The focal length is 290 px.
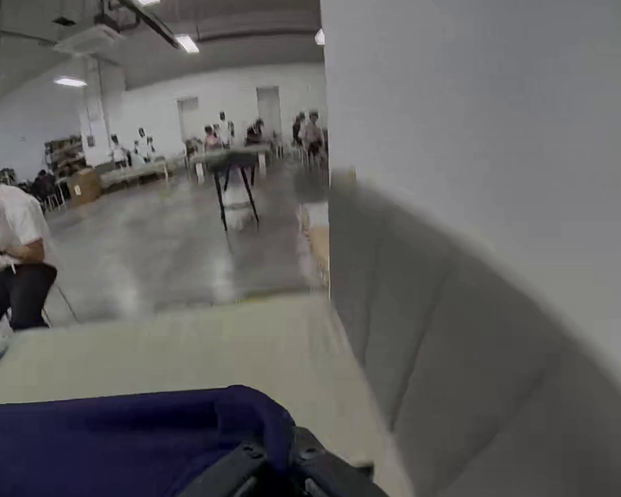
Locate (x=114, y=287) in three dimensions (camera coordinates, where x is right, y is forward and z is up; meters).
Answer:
(-1.588, 1.989, -0.256)

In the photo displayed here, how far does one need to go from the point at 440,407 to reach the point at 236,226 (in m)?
2.794

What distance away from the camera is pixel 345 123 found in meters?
0.865

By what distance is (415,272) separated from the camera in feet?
1.140

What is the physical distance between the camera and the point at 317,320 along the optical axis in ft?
2.527

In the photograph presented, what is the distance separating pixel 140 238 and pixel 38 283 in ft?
7.067

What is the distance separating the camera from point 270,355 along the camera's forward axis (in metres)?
0.646

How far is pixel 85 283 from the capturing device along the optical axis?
2068 millimetres

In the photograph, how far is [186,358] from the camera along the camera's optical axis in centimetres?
63.0

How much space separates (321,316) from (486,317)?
0.587m

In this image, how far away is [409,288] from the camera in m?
0.362

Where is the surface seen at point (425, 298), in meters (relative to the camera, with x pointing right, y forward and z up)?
(0.137, 0.324, -0.055)

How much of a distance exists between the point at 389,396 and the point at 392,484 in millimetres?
154

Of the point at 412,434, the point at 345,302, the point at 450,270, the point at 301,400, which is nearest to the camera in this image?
the point at 450,270

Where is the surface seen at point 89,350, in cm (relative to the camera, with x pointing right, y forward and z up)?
(-64.0, 63.8, -26.9)

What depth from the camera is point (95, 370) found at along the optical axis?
0.569 meters

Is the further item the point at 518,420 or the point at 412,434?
the point at 412,434

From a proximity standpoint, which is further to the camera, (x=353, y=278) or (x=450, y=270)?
(x=353, y=278)

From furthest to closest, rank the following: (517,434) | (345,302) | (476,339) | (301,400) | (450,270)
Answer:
1. (345,302)
2. (301,400)
3. (450,270)
4. (476,339)
5. (517,434)

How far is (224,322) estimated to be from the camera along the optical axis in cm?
76.0

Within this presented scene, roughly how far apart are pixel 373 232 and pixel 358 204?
86 millimetres

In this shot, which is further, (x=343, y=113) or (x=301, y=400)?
(x=343, y=113)

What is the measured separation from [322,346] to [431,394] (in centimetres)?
39.4
